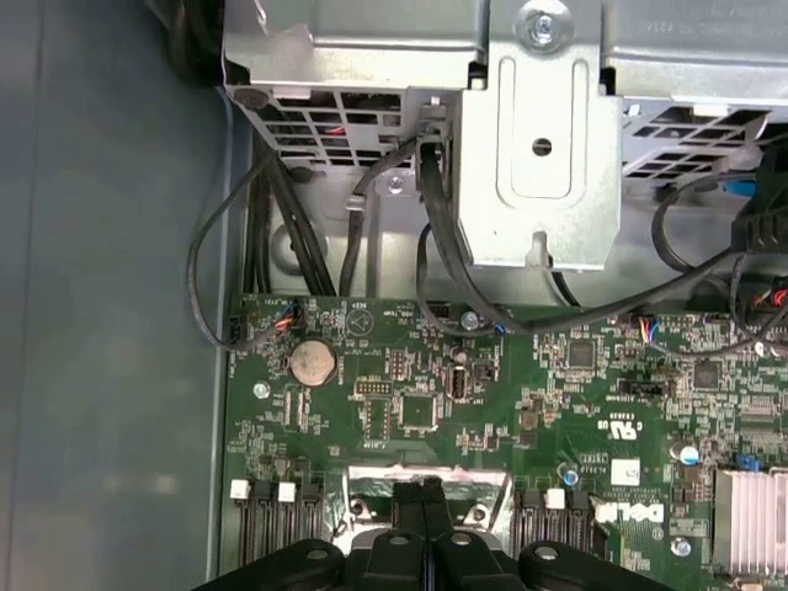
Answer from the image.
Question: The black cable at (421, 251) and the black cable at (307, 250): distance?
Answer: 5.6 centimetres or so.

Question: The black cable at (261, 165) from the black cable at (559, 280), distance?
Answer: Around 14.4 centimetres.

